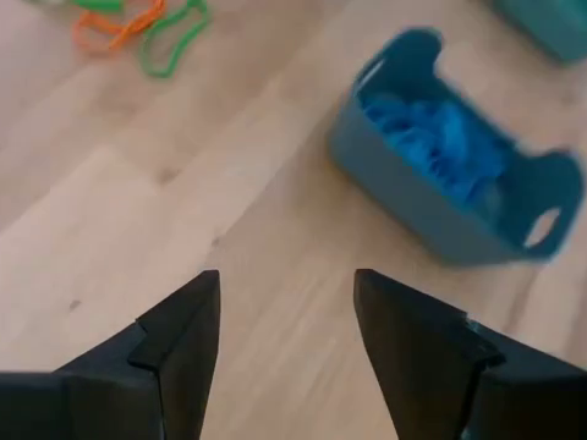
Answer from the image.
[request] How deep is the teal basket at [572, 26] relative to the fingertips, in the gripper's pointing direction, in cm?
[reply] Around 28.9 cm forward.
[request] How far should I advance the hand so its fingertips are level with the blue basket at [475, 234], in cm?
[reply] 11.1 cm.
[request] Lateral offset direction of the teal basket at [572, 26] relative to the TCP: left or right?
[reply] From what I can see, right.
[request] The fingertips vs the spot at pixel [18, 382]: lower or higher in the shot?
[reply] The fingertips are higher in the shot.
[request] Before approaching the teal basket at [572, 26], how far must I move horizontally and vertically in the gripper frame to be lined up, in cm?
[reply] To center the teal basket at [572, 26] on the tool axis, the gripper moves 27.4 cm to the right and 10.1 cm up.
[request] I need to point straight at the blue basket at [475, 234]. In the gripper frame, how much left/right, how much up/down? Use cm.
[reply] Shift 11.7 cm to the right and 2.6 cm down.
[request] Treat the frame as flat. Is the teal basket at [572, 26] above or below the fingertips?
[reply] In the frame, the teal basket at [572, 26] is above the fingertips.
